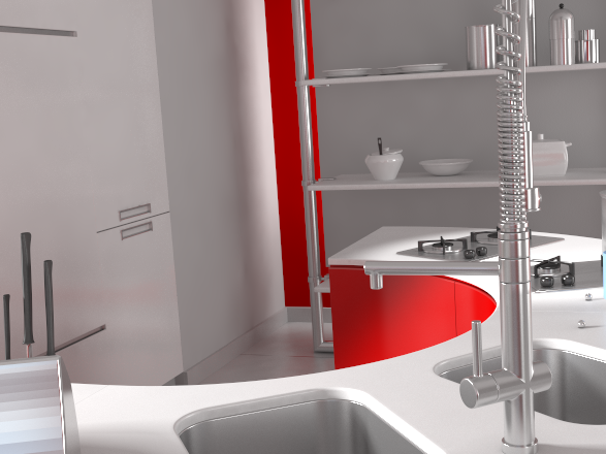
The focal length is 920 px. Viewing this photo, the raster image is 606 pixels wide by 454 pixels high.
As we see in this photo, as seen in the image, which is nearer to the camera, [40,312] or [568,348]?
[568,348]

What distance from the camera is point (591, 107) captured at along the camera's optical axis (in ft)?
14.8

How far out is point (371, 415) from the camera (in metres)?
1.47

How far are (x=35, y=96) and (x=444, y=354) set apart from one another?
7.27 feet

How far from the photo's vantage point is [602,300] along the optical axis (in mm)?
1995

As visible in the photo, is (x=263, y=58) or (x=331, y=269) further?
(x=263, y=58)

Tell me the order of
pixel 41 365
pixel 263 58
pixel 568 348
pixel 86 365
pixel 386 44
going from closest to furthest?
pixel 41 365 < pixel 568 348 < pixel 86 365 < pixel 386 44 < pixel 263 58

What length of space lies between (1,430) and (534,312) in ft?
3.82

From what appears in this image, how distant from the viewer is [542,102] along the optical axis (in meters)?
4.58

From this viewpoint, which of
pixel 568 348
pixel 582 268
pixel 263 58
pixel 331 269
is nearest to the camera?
pixel 568 348

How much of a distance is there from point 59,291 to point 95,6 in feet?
3.80

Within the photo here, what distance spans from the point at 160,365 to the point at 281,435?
276 centimetres

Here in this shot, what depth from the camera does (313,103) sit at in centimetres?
533

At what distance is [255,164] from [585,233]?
6.09ft

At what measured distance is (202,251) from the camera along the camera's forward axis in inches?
181

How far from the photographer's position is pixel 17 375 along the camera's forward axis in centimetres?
117

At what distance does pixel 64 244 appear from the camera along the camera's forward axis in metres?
3.54

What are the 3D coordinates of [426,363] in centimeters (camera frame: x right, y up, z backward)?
(22, -25, -163)

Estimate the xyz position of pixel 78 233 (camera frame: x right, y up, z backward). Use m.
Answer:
(-0.87, -0.03, -3.63)

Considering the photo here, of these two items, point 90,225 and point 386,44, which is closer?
point 90,225

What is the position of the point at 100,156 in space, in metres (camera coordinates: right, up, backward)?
(-0.82, 0.29, -3.77)

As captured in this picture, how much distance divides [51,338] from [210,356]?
3.46 meters

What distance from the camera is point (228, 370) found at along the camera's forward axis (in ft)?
15.3
